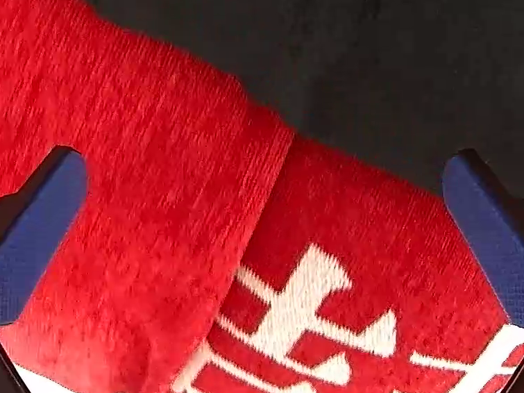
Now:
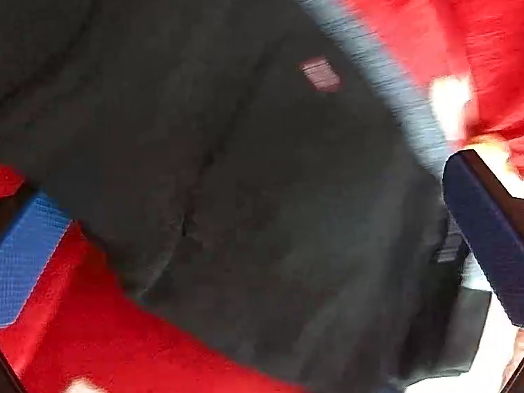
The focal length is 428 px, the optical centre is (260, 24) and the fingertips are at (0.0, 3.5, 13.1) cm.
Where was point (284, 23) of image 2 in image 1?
out of view
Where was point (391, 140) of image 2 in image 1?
out of view
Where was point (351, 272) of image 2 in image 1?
out of view
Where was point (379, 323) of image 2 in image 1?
out of view
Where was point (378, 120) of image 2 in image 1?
out of view
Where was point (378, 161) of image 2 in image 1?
out of view
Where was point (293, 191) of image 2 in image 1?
[504, 2]
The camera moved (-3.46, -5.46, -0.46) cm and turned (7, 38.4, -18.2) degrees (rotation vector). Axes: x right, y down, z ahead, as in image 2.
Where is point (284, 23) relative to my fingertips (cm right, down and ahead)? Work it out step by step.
In image 1: out of view, so can't triangulate
Depth ~ 20.3 cm
Right of the camera = (x - centre x) * depth / focal length = (284 - 260) * 20.3 / 428 = 1.1 cm
Down from the camera = (y - centre y) * depth / focal length = (23 - 24) * 20.3 / 428 = 0.0 cm
From the fingertips = (right, down, depth) - fingertips = (1.1, 0.0, 20.3) - (0.0, 3.5, 13.1) = (1.1, -3.5, 7.2) cm
Between the fingers? no
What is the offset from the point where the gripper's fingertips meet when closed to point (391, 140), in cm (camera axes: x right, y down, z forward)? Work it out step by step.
In image 1: out of view, so can't triangulate
Depth ~ 24.8 cm
Right of the camera ~ 8.0 cm
Down from the camera ~ 7.1 cm
From the fingertips = (right, down, depth) - fingertips = (8.0, 7.1, 24.8) - (0.0, 3.5, 13.1) = (8.0, 3.6, 11.7) cm
Between the fingers? no
